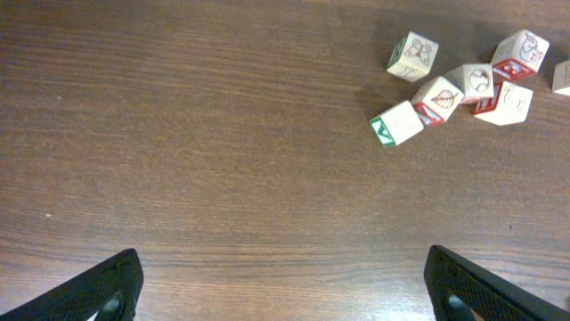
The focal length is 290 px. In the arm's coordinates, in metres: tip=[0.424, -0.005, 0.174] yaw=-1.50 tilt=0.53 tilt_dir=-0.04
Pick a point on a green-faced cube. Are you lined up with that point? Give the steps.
Green-faced cube: pixel (396, 124)
Where the gripper would land: (272, 210)
Error right in the image ≈ 0.109 m
Error up in the image ≈ 0.078 m
Image right, in the arm's axes = (cos(yaw), sin(yaw)) = (cos(-1.50), sin(-1.50)) = (0.071, -0.997)
Image up, in the arm's axes = (-sin(yaw), cos(yaw)) = (0.997, 0.071)
Move = error right * image right + error up * image up = 0.109 * (0.071, -0.997) + 0.078 * (0.997, 0.071) = (0.086, -0.103) m
Goal = tip + move = (0.424, -0.005) + (0.086, -0.103) = (0.510, -0.108) m
Length of the move = sqrt(0.086^2 + (-0.103)^2) = 0.134 m
Lined up (within 0.02 m)? 0.134 >= 0.02, so no
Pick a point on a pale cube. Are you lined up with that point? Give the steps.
Pale cube: pixel (503, 110)
Where the gripper would land: (272, 210)
Error right in the image ≈ 0.212 m
Error up in the image ≈ 0.094 m
Image right, in the arm's axes = (cos(yaw), sin(yaw)) = (cos(-1.50), sin(-1.50)) = (0.071, -0.997)
Image up, in the arm's axes = (-sin(yaw), cos(yaw)) = (0.997, 0.071)
Move = error right * image right + error up * image up = 0.212 * (0.071, -0.997) + 0.094 * (0.997, 0.071) = (0.109, -0.205) m
Goal = tip + move = (0.424, -0.005) + (0.109, -0.205) = (0.533, -0.210) m
Length of the move = sqrt(0.109^2 + (-0.205)^2) = 0.232 m
Lined up (within 0.02 m)? 0.232 >= 0.02, so no
